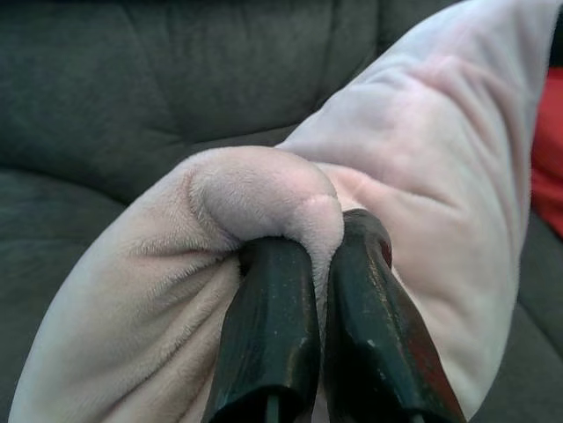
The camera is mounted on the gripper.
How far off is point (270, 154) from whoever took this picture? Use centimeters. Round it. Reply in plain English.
Point (270, 154) lies at roughly 8cm from the camera.
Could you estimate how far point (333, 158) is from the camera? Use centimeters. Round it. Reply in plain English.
In camera coordinates, point (333, 158) has a depth of 15cm.
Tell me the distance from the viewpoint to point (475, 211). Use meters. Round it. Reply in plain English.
From where the picture was taken, point (475, 211) is about 0.13m away.
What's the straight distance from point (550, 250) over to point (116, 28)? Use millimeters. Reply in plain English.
The real-world distance between point (550, 250) and point (116, 28) is approximately 686mm.
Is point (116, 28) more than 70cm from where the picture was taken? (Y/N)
N.
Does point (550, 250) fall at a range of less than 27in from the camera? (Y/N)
Y.
